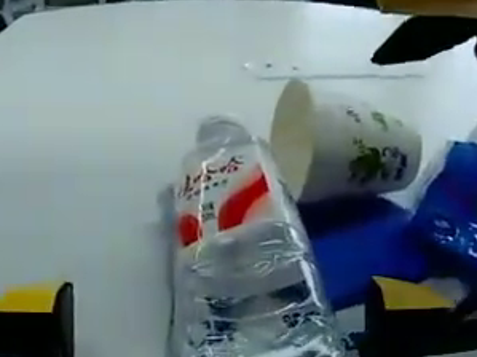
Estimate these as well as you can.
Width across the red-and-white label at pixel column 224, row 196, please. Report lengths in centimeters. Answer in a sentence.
The physical width of the red-and-white label at pixel column 224, row 196 comes out to 4.0cm.
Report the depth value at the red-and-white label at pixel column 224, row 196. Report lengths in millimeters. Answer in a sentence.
In this image, the depth of the red-and-white label at pixel column 224, row 196 is roughly 133mm.
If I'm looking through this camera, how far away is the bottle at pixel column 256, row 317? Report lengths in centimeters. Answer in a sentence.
Along the camera's viewing axis, the bottle at pixel column 256, row 317 is 10.3cm out.
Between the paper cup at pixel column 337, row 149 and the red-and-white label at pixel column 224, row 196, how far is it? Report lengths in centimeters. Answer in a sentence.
A straight line from the red-and-white label at pixel column 224, row 196 to the paper cup at pixel column 337, row 149 would be 6.8cm long.
